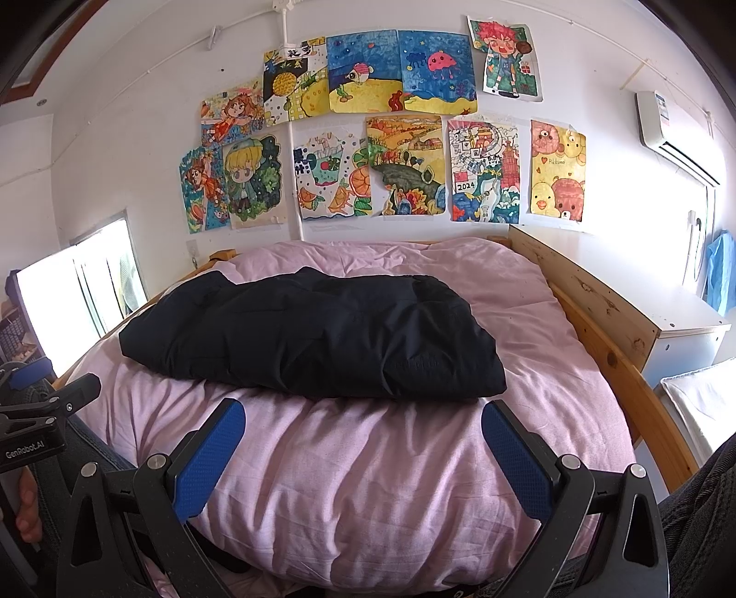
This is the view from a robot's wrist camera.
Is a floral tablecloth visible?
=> No
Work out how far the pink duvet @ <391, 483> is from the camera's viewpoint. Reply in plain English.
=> Depth: 21.1 centimeters.
